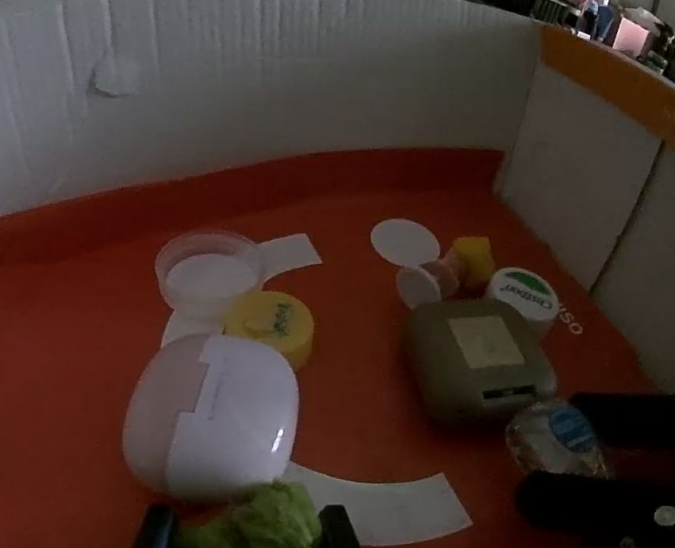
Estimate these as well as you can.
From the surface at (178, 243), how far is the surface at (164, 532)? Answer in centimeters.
It's about 12.7 centimeters.
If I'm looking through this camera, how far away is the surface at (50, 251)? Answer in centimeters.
Roughly 17.7 centimeters.
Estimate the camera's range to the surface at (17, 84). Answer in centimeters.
Looks like 13.8 centimeters.
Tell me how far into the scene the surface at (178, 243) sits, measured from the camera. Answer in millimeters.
It's 192 millimeters away.
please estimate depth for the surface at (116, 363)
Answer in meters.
I'd say 0.149 meters.
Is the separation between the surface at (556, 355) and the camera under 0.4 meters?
Yep
